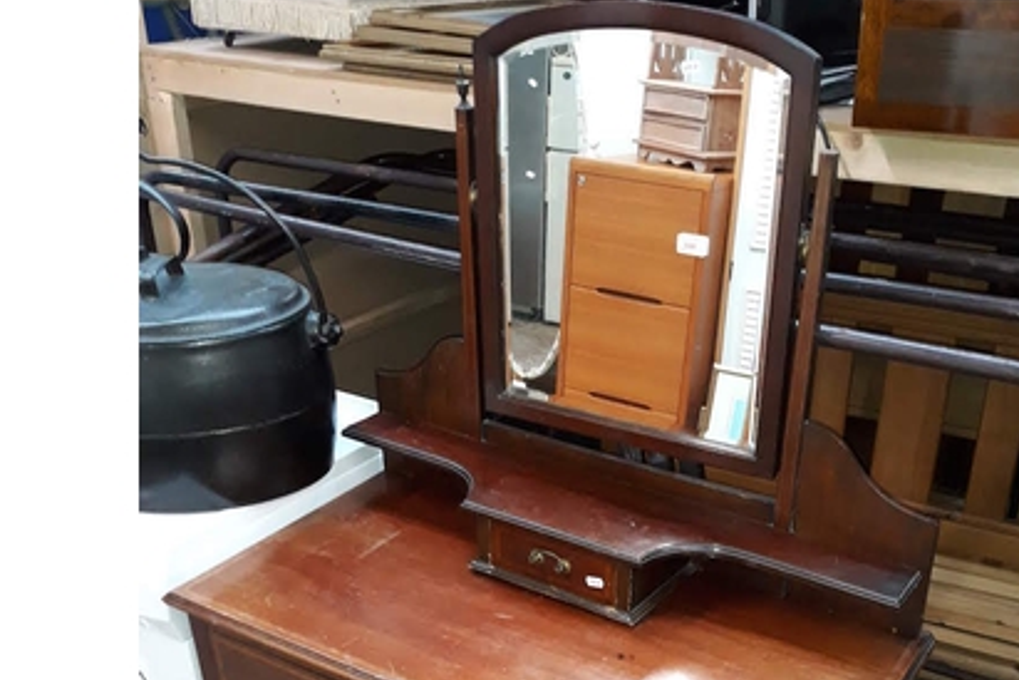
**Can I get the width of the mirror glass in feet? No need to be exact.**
Something like 1 ft.

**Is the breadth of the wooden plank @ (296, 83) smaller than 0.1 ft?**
nope

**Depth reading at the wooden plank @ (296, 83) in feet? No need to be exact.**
Close to 8 ft.

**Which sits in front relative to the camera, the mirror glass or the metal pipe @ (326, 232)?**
Closer: the mirror glass

